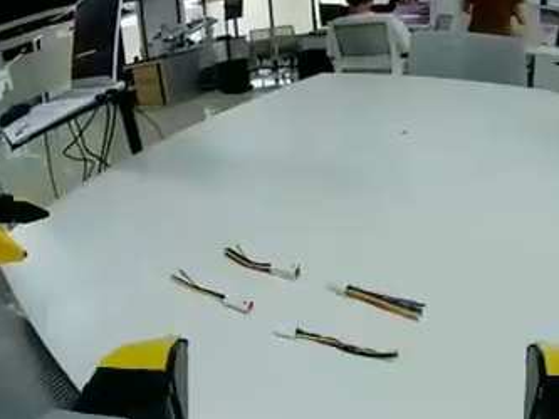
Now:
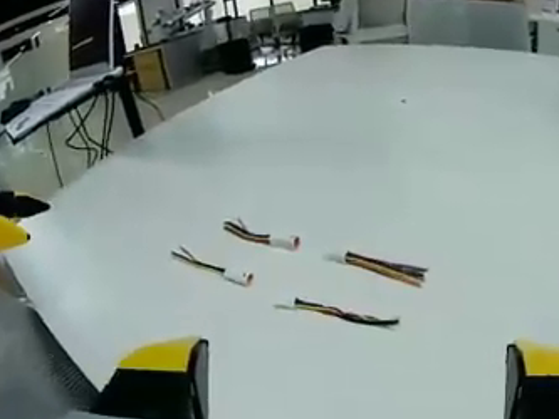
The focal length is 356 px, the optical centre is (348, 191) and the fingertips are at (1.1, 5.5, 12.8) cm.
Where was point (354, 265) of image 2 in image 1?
[354, 298]
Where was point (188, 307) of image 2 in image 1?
[185, 328]
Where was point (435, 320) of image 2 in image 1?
[433, 353]
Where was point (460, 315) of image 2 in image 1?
[457, 349]
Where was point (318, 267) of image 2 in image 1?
[317, 298]
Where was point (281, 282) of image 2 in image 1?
[281, 311]
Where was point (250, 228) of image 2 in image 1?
[250, 256]
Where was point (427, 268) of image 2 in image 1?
[424, 304]
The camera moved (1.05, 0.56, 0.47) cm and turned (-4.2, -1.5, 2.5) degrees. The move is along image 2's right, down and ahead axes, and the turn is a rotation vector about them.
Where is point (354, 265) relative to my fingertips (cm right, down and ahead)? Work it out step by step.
Match in image 1: (354, 298)
Lens distortion: small
With the camera's turn undone = (354, 298) rotated by (4.2, 1.5, -2.5) degrees = (367, 270)
Shift in x = 367 - 354 = 13 px
Pixels from centre = 367 - 348 = 19 px
Depth = (focal length * move right - pixels from centre * move ahead) / shift = (356 * 1.05 - 19 * 0.47) / 13 = (373.8 - 8.93) / 13 = 364.87 / 13 = 28.1 cm
Right of the camera = (x - centre x) * depth / focal length = (354 - 348) * 28.1 / 356 = 0.5 cm
Down from the camera = (y - centre y) * depth / focal length = (265 - 191) * 28.1 / 356 = 5.8 cm
Offset = (right, down, depth) - fingertips = (0.5, 5.8, 28.1) - (1.1, 5.5, 12.8) = (-0.6, 0.3, 15.3) cm
Would closing now pinch that exact spot? no
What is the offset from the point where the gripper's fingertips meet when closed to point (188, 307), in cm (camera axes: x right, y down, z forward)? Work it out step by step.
Match in image 1: (185, 328)
Lens distortion: too large to triangulate
Depth ≈ 26.1 cm
Right of the camera ≈ -13.2 cm
Down from the camera ≈ 9.6 cm
Offset = (right, down, depth) - fingertips = (-13.2, 9.6, 26.1) - (1.1, 5.5, 12.8) = (-14.3, 4.1, 13.3) cm
Would closing now pinch that exact spot? no
